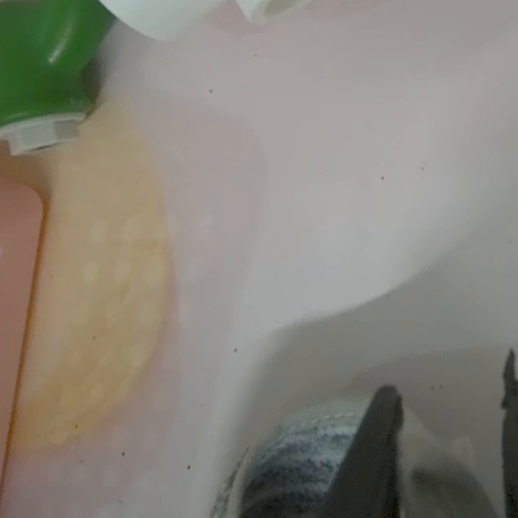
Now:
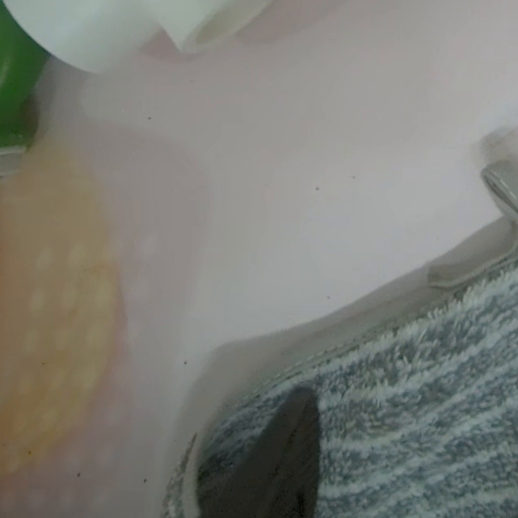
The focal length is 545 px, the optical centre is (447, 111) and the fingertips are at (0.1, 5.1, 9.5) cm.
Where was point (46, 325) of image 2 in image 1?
[98, 298]
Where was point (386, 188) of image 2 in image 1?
[456, 181]
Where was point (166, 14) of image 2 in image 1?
out of view
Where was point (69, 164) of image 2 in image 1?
[127, 134]
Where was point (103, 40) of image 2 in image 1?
[169, 5]
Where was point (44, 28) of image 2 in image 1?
out of view
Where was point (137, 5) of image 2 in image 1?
out of view
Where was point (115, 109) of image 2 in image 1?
[176, 79]
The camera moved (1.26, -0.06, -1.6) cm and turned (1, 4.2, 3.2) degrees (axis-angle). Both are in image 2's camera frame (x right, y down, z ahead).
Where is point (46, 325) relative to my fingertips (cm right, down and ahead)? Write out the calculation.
In image 1: (98, 298)
Lens distortion: small, but non-square pixels can throw off triangulation
Depth: about 19.6 cm
Right of the camera: about -14.5 cm
Down from the camera: about 7.2 cm
From the fingertips = (right, down, depth) - fingertips = (-14.5, 7.2, 19.6) - (0.1, 5.1, 9.5) = (-14.6, 2.1, 10.1) cm
If I closed now, would that point be between the fingertips? no
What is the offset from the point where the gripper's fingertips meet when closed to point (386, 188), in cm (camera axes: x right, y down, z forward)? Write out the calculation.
In image 1: (456, 181)
Lens distortion: small
Corrected for the turn = (456, 181) rotated by (-1, -4.2, -3.2) degrees = (420, 191)
Shift in x = 420 - 386 = 34 px
Pixels from centre = 420 - 447 = -27 px
Depth = (focal length * move right - pixels from centre * move ahead) / shift = (545 * 1.26 - (-27) * (-1.6)) / 34 = (686.7 - 43.2) / 34 = 643.5 / 34 = 18.9 cm
Right of the camera: about -2.1 cm
Down from the camera: about 2.5 cm
From the fingertips = (right, down, depth) - fingertips = (-2.1, 2.5, 18.9) - (0.1, 5.1, 9.5) = (-2.2, -2.6, 9.4) cm
If I closed now, would that point be between the fingertips? no
